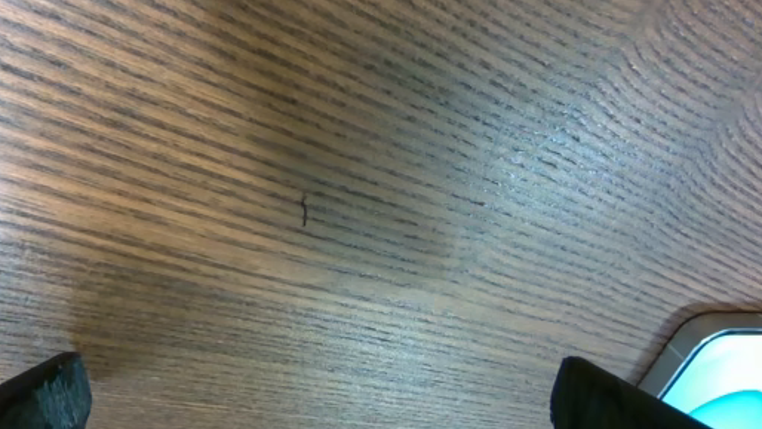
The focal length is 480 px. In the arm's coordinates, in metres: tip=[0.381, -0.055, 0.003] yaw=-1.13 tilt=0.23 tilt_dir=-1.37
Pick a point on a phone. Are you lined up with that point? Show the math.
Phone: at (724, 376)
Where the gripper would land: (309, 328)
Error right in the image: about 0.125 m
Error up in the image: about -0.037 m
Image right, in the arm's axes = (cos(yaw), sin(yaw)) = (cos(-1.13), sin(-1.13)) = (0.427, -0.904)
Image up, in the arm's axes = (-sin(yaw), cos(yaw)) = (0.904, 0.427)
Move = error right * image right + error up * image up = 0.125 * (0.427, -0.904) + (-0.037) * (0.904, 0.427) = (0.020, -0.129) m
Target = tip + move = (0.381, -0.055) + (0.020, -0.129) = (0.401, -0.184) m
Distance to move = sqrt(0.020^2 + (-0.129)^2) = 0.131 m
Lined up (within 0.02 m)? 0.131 >= 0.02, so no
